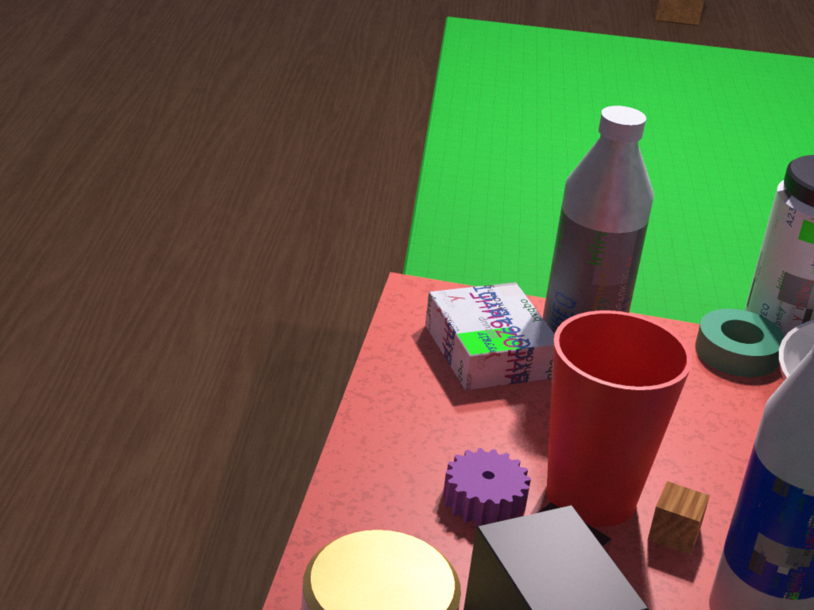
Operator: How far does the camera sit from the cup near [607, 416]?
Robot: 0.742 m
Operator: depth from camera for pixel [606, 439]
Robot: 0.753 m
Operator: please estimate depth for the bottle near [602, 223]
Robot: 0.887 m
